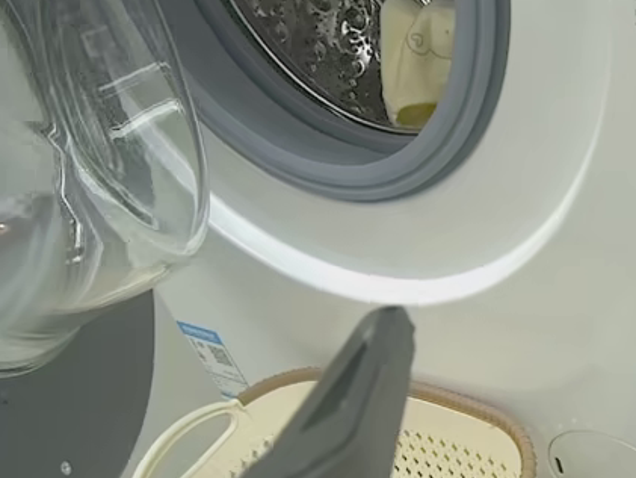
### Tell me the distance between point (260, 242) and point (568, 329). Give it in metres. Roughly is fine. Return JSON.
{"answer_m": 0.27}

### Depth reading at point (497, 437)? Give it in metres. Roughly is fine. Return JSON.
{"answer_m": 0.54}

### What is the range offset of point (410, 114) behind point (567, 120)? Give it in metres. Roughly is fine. Return JSON.
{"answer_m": 0.20}

### Could you estimate how far point (568, 329) is from the camera? Give it in metres. Roughly is fine. Return JSON.
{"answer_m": 0.44}

### Quick one: depth of point (559, 294)? Give it in metres. Roughly is fine. Return JSON.
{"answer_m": 0.43}

### Tell me the distance between the camera and point (260, 242). Give it in metres. Roughly is fine. Return JSON.
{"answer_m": 0.63}

